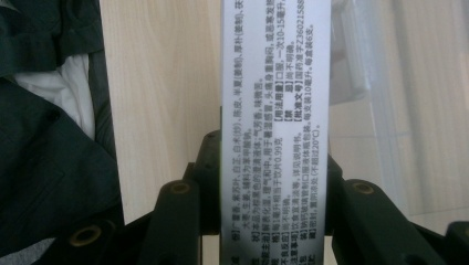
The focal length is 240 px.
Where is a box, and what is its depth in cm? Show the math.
Location: (275, 110)
Edge pixels: (221, 132), (328, 132)
Span in pixels = 328 - 221 = 107 px
True span ≈ 3.0 cm
Depth = focal length · true span / span in pixels = 240 · 3.0 / 107 = 6.7 cm
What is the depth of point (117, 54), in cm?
24.7
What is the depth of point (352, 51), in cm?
24.7
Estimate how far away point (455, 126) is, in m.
0.25
